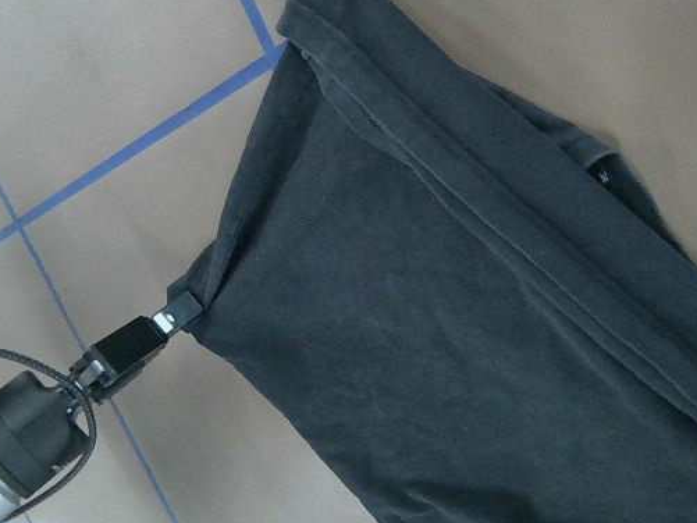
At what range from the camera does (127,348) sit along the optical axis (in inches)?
18.09

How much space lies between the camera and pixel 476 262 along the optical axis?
0.395 m

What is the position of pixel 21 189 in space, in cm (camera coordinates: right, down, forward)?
(-33.0, -7.2, 64.6)

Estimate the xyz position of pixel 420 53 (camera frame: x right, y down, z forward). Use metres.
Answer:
(0.039, -0.111, 0.349)

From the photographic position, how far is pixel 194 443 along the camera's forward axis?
2.113 ft

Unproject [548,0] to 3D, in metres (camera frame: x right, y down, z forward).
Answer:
(0.100, -0.130, 0.327)

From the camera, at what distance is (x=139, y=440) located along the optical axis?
27.60 inches

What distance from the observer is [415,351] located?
44.3cm

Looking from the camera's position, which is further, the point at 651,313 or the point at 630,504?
the point at 630,504

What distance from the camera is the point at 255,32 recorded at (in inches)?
16.69

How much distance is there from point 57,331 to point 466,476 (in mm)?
488

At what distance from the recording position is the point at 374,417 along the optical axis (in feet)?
1.587

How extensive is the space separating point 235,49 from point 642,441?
1.169 feet

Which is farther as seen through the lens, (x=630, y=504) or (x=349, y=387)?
(x=349, y=387)

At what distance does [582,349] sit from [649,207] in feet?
0.300

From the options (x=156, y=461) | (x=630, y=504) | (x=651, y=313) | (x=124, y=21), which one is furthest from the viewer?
(x=156, y=461)

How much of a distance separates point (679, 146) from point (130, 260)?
45.7cm

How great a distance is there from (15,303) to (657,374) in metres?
0.675

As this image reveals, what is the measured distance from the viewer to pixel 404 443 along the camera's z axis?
0.477 meters

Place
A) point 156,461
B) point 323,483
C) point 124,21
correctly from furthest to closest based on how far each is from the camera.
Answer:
1. point 156,461
2. point 323,483
3. point 124,21

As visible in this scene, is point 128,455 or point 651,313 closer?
point 651,313

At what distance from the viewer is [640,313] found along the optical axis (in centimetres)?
35.0

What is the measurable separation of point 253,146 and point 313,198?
2.19 inches
